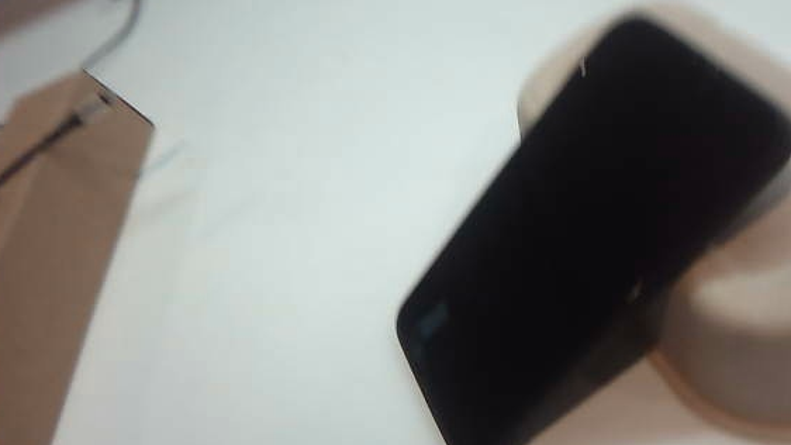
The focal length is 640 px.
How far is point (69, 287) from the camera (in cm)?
38.2
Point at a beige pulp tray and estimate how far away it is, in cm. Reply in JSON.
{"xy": [771, 348], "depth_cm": 18.0}
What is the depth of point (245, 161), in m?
0.407
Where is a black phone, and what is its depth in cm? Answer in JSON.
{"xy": [652, 145], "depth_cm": 19.3}
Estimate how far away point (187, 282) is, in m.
0.370
